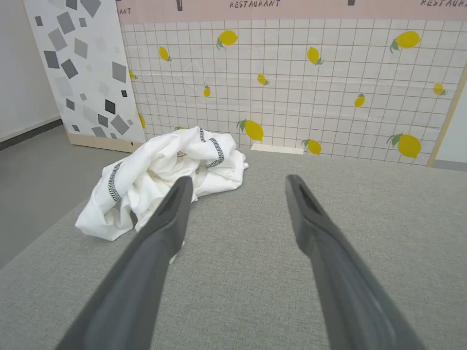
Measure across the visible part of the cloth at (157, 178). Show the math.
Real size ≈ 23.2 cm
Endpoints: (82, 211), (236, 145)
Apparent size = √((236 - 82)² + (211 - 145)²) = 168 px
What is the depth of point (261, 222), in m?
0.317
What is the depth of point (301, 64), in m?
0.851
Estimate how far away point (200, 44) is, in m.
0.919
